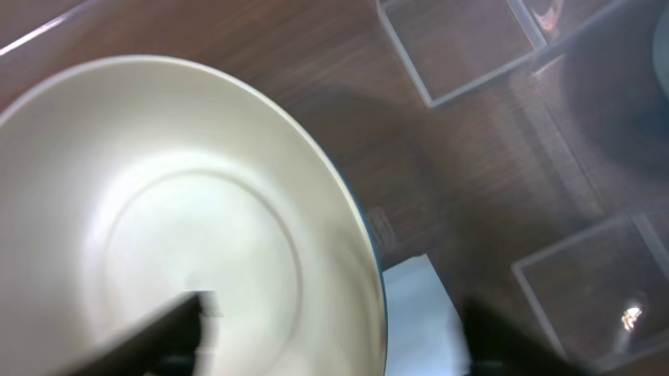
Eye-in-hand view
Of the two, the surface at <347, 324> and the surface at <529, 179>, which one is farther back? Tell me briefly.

My answer is the surface at <529, 179>.

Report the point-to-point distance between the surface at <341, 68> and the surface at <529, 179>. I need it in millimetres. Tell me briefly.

I'd say 126 mm.

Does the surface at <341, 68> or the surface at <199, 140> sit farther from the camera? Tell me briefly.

It's the surface at <341, 68>.

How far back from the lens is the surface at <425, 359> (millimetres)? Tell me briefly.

The camera is 191 mm from the surface at <425, 359>.

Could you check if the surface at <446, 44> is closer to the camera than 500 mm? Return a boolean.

true

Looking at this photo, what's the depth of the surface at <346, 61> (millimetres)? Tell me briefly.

Roughly 204 mm from the viewpoint.

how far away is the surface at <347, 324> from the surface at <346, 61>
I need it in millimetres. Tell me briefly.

Close to 148 mm.

